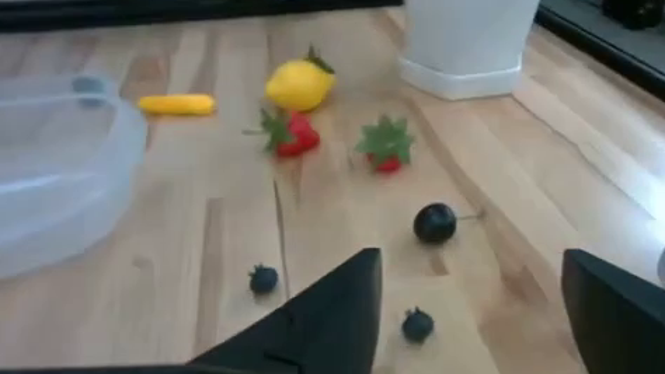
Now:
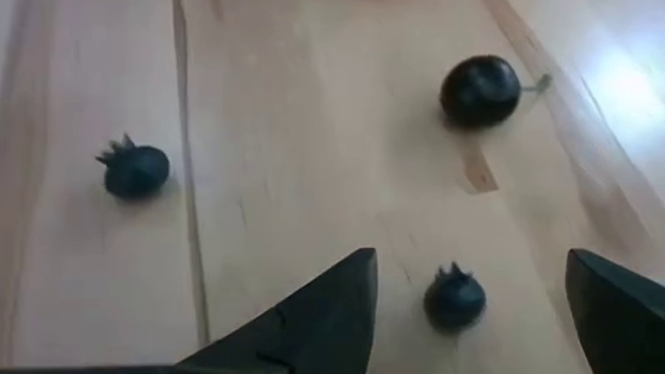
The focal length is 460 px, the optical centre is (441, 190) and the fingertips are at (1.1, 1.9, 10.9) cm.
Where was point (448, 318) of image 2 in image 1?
[414, 334]
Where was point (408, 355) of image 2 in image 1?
[392, 354]
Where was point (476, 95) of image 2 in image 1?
[431, 224]
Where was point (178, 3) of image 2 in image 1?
[278, 201]
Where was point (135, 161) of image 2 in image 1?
[263, 275]
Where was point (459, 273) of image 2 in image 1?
[419, 311]
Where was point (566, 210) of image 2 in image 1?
[491, 282]
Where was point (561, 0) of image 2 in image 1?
[502, 164]
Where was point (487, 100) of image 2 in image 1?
[438, 226]
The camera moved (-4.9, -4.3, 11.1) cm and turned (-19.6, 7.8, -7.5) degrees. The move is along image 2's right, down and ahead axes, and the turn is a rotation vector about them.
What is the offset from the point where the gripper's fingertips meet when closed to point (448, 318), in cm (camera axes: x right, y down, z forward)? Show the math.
Same point in image 1: (414, 334)
Lens distortion: small
Corrected for the turn = (414, 334) rotated by (19.6, -7.8, 7.5) degrees = (344, 165)
Disparity in y = 165 − 318 = -153 px
Pixels from centre = 165 − 190 = -25 px
Depth = (focal length × move down − pixels from centre × move ahead) / disparity = (460 × (-4.3) − (-25) × 11.1) / (-153) = (-1978 − (-277.5)) / (-153) = -1700.5 / (-153) = 11.1 cm
Right of the camera = (x − centre x) × depth / focal length = (448 − 441) × 11.1 / 460 = 0.2 cm
Down from the camera = (y − centre y) × depth / focal length = (318 − 190) × 11.1 / 460 = 3.1 cm
From the fingertips = (right, down, depth) − fingertips = (0.2, 3.1, 11.1) − (1.1, 1.9, 10.9) = (-0.9, 1.2, 0.2) cm
If I closed now, would that point be between the fingertips? maybe
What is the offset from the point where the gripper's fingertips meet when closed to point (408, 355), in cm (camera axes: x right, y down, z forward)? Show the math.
Same point in image 1: (392, 354)
Lens distortion: small
Corrected for the turn = (392, 354) rotated by (19.6, -7.8, 7.5) degrees = (321, 181)
Disparity in y = 181 − 355 = -174 px
Pixels from centre = 181 − 190 = -9 px
Depth = (focal length × move down − pixels from centre × move ahead) / disparity = (460 × (-4.3) − (-9) × 11.1) / (-174) = (-1978 − (-99.9)) / (-174) = -1878.1 / (-174) = 10.8 cm
Right of the camera = (x − centre x) × depth / focal length = (408 − 441) × 10.8 / 460 = -0.8 cm
Down from the camera = (y − centre y) × depth / focal length = (355 − 190) × 10.8 / 460 = 3.9 cm
From the fingertips = (right, down, depth) − fingertips = (-0.8, 3.9, 10.8) − (1.1, 1.9, 10.9) = (-1.9, 2.0, -0.1) cm
If I closed now, would that point be between the fingertips? no
